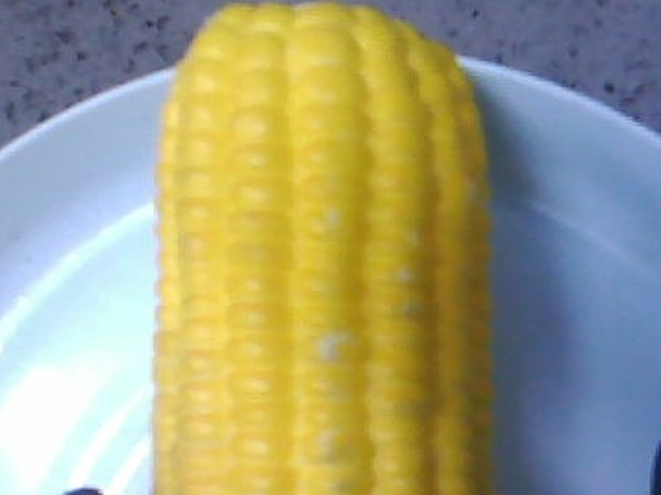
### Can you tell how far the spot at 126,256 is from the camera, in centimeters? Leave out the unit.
16.8

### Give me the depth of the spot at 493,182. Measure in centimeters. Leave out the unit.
16.1

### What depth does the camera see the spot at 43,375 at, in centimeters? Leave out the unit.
16.6

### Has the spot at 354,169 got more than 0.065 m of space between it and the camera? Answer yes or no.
yes

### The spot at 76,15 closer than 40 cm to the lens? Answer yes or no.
yes

